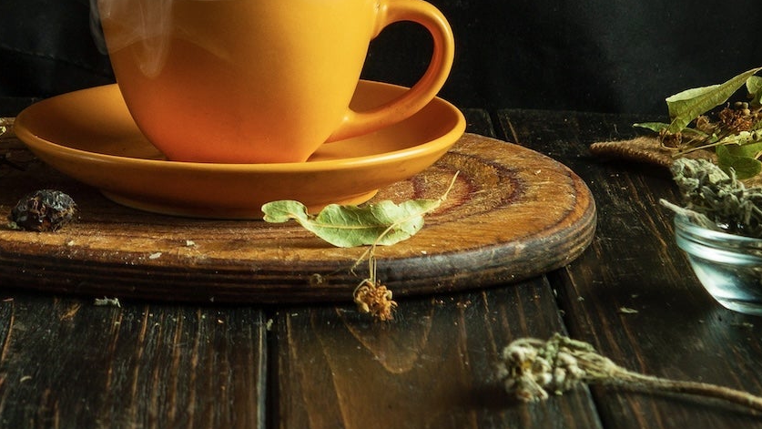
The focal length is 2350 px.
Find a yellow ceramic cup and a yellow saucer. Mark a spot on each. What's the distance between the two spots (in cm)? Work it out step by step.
Yellow ceramic cup: pixel (253, 40), depth ≈ 77.9 cm
Yellow saucer: pixel (229, 188), depth ≈ 77.0 cm
Gap in the image plane ≈ 4.9 cm
Depth gap = 77.9 − 77.0 = 0.9 cm
Distance = √(gap in the image plane² + depth gap²) = √(4.9² + 0.9²) = 5.0 cm
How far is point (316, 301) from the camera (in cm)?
73.0
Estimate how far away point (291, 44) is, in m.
0.781
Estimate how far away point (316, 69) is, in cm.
78.9
